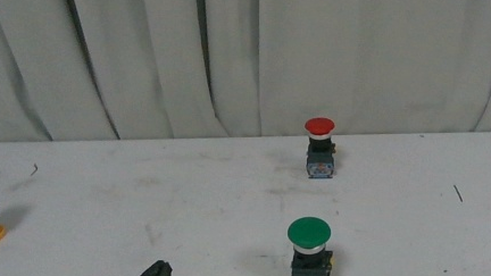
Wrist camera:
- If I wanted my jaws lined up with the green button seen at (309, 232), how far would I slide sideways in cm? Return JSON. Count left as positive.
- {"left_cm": 0.2}
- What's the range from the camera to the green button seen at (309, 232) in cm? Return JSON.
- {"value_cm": 39.7}
